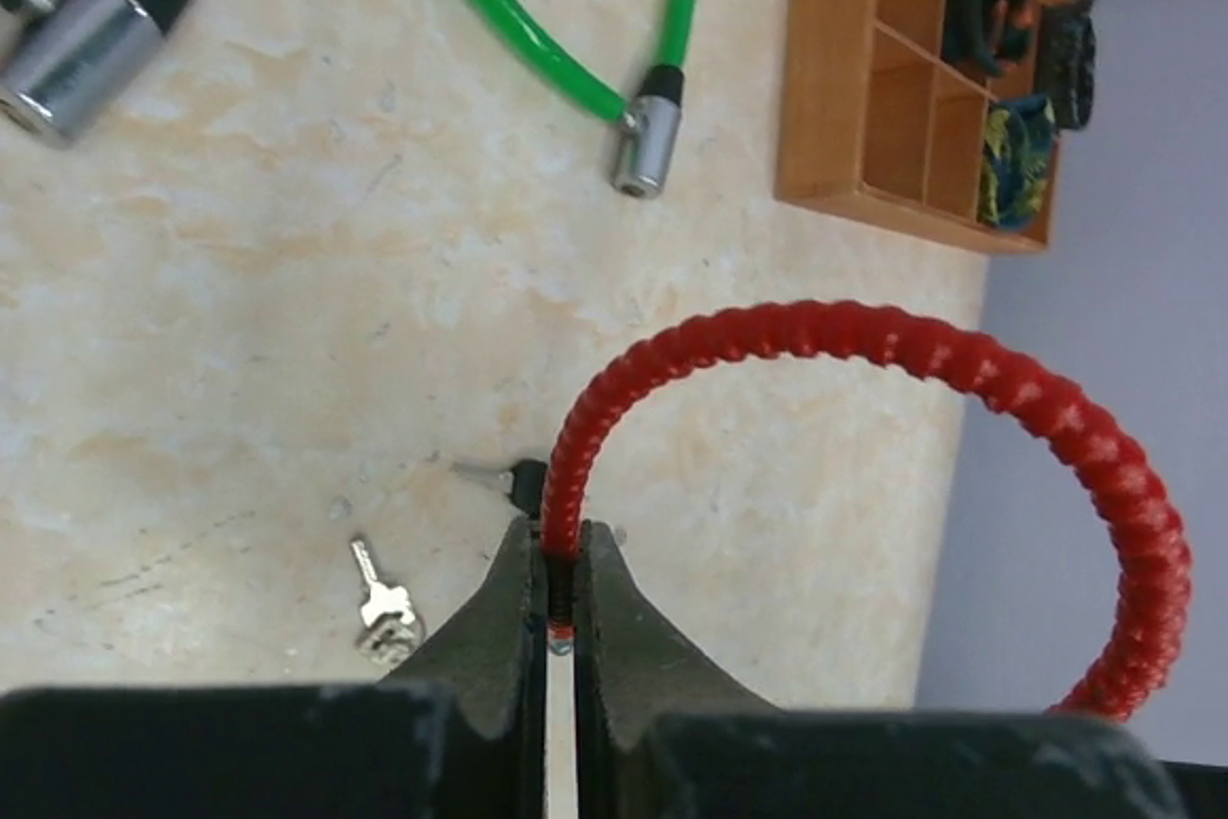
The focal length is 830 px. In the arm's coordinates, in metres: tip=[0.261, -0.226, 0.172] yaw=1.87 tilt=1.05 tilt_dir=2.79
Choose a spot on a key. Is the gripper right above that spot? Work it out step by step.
Key: pixel (388, 599)
Where the gripper would land: (206, 462)
Error right in the picture ≈ 0.066 m
Error up in the picture ≈ -0.059 m
Picture right, in the arm's axes = (cos(yaw), sin(yaw)) = (cos(1.87), sin(1.87)) = (-0.295, 0.956)
Picture up, in the arm's axes = (-sin(yaw), cos(yaw)) = (-0.956, -0.295)
Move = error right * picture right + error up * picture up = 0.066 * (-0.295, 0.956) + (-0.059) * (-0.956, -0.295) = (0.037, 0.081) m
Target = tip + move = (0.261, -0.226) + (0.037, 0.081) = (0.298, -0.145) m
Distance to move = sqrt(0.037^2 + 0.081^2) = 0.089 m
Lined up (within 0.02 m)? 0.089 >= 0.02, so no
